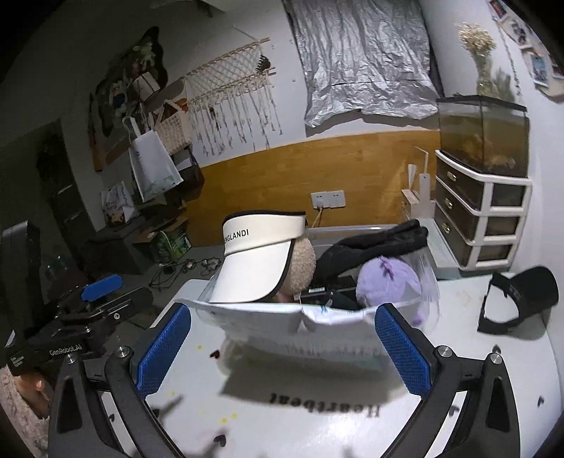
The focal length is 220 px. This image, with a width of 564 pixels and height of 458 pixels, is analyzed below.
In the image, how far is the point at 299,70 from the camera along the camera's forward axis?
2.570 feet

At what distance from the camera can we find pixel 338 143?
36.44 inches

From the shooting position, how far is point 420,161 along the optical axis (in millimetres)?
743

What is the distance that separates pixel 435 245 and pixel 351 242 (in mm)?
441

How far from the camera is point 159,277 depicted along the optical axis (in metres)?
1.292

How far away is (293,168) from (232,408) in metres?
1.023

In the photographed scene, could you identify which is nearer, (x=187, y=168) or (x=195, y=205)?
(x=187, y=168)

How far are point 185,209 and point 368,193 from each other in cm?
117.2

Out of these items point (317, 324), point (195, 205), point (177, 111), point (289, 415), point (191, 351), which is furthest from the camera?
point (195, 205)

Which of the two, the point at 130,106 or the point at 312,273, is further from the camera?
the point at 130,106

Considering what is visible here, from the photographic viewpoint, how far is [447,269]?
0.511 metres

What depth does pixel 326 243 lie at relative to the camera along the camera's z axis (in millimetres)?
462

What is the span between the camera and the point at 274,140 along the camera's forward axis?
101.2 cm

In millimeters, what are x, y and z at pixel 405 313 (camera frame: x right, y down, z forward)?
(119, 70, 182)

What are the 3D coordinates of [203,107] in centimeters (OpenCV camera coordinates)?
(-45.4, -75.4, 98.5)

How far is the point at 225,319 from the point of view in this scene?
245mm

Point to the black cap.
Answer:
(518, 303)

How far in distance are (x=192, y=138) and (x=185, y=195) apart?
39.6 cm
